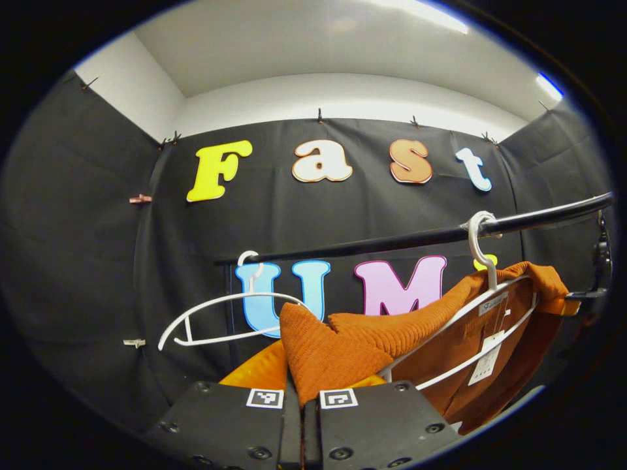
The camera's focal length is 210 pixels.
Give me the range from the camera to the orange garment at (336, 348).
104 millimetres
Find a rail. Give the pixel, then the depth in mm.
(407, 238), 210 millimetres
